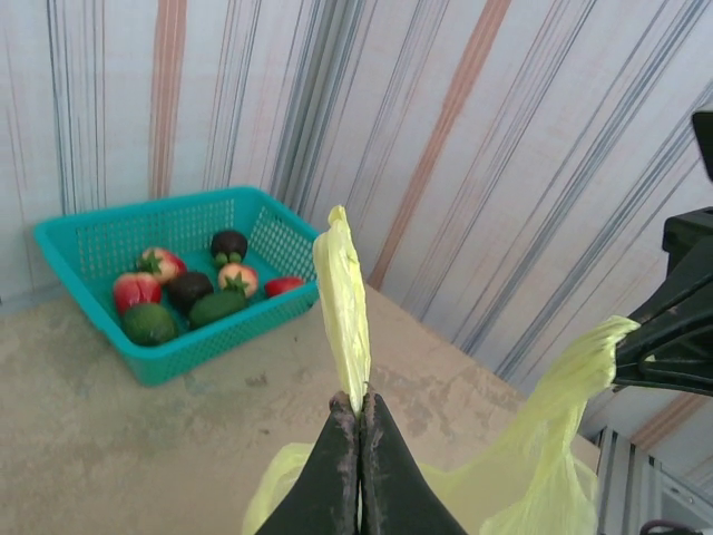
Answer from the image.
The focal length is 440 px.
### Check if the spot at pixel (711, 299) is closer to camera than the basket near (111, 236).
Yes

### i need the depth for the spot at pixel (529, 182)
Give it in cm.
About 66.9 cm

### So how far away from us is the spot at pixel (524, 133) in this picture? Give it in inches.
About 25.6 in

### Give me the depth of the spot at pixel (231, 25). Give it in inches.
About 24.3 in

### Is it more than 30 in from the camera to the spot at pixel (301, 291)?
No

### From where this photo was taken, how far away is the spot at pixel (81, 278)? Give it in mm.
About 584 mm

